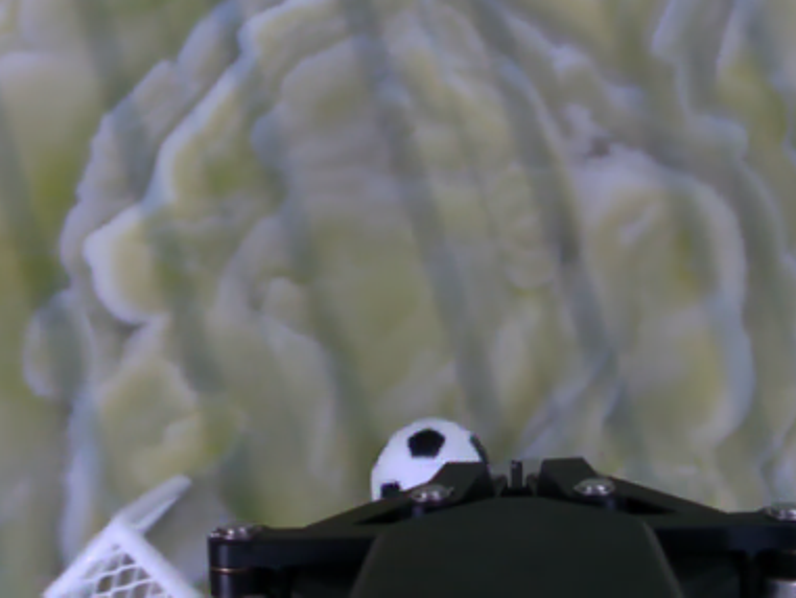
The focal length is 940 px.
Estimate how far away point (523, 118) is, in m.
0.30
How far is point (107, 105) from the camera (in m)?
0.30
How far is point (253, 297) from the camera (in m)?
0.29
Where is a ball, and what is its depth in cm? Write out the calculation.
Location: (435, 442)
Endpoints: (372, 468), (473, 434)
Size in pixels = √((473 − 372)² + (468 − 434)²) = 107 px
Physical size ≈ 3.2 cm
Depth = focal length × physical size ÷ size in pixels = 940 × 3.2 ÷ 107 = 28.1 cm
